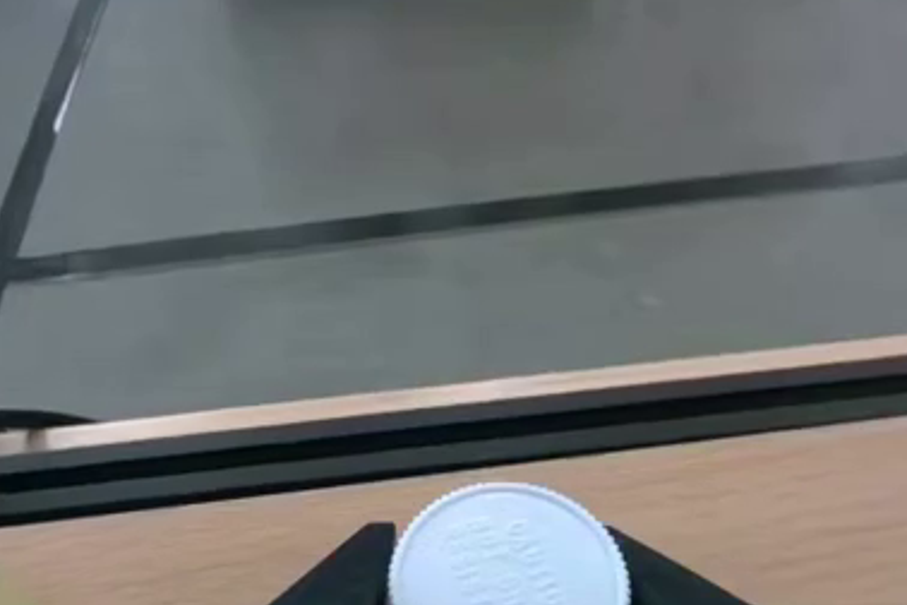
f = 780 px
finger-to-white cap located at (505, 584) gap: 2.9 cm
